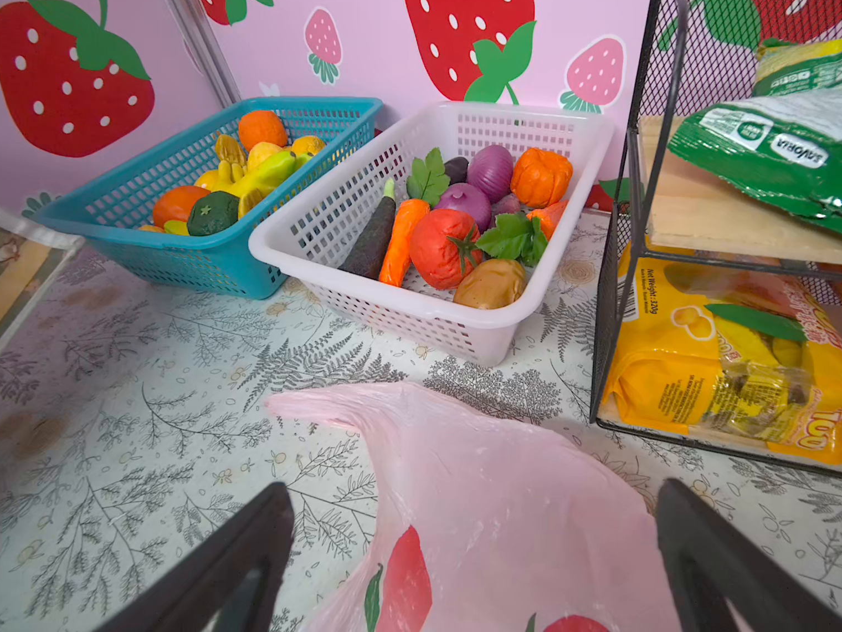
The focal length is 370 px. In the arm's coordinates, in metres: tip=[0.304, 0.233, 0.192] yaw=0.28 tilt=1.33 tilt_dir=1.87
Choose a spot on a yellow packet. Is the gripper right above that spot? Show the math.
Yellow packet: at (733, 358)
Going straight down, the gripper lands: below the picture
Gap right in the picture ≈ 0.158 m
Gap up in the picture ≈ 0.109 m
Picture right, in the arm's axes = (cos(yaw), sin(yaw)) = (cos(0.28), sin(0.28)) = (0.961, 0.276)
Picture up, in the arm's axes = (-sin(yaw), cos(yaw)) = (-0.276, 0.961)
Move = gap right × picture right + gap up × picture up = 0.158 × (0.961, 0.276) + 0.109 × (-0.276, 0.961) = (0.122, 0.148) m
Goal = tip + move = (0.304, 0.233) + (0.122, 0.148) = (0.426, 0.381) m
Distance to move = √(0.122² + 0.148²) = 0.192 m
Lined up (within 0.02 m)? 0.192 ≥ 0.02, so no
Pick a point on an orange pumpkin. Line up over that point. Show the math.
Orange pumpkin: at (542, 178)
Going straight down, the gripper lands: below the picture
Gap right in the picture ≈ 0.081 m
Gap up in the picture ≈ 0.378 m
Picture right, in the arm's axes = (cos(yaw), sin(yaw)) = (cos(0.28), sin(0.28)) = (0.961, 0.276)
Picture up, in the arm's axes = (-sin(yaw), cos(yaw)) = (-0.276, 0.961)
Move = gap right × picture right + gap up × picture up = 0.081 × (0.961, 0.276) + 0.378 × (-0.276, 0.961) = (-0.026, 0.386) m
Goal = tip + move = (0.304, 0.233) + (-0.026, 0.386) = (0.278, 0.619) m
Distance to move = √((-0.026)² + 0.386²) = 0.387 m
Lined up to begin with (within 0.02 m)? 0.387 ≥ 0.02, so no
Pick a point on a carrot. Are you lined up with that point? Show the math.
Carrot: at (412, 208)
Going straight down, the gripper lands: below the picture
Gap right in the picture ≈ -0.070 m
Gap up in the picture ≈ 0.329 m
Picture right, in the arm's axes = (cos(yaw), sin(yaw)) = (cos(0.28), sin(0.28)) = (0.961, 0.276)
Picture up, in the arm's axes = (-sin(yaw), cos(yaw)) = (-0.276, 0.961)
Move = gap right × picture right + gap up × picture up = -0.070 × (0.961, 0.276) + 0.329 × (-0.276, 0.961) = (-0.158, 0.297) m
Goal = tip + move = (0.304, 0.233) + (-0.158, 0.297) = (0.146, 0.530) m
Distance to move = √((-0.158)² + 0.297²) = 0.336 m
Lined up (within 0.02 m)? 0.336 ≥ 0.02, so no
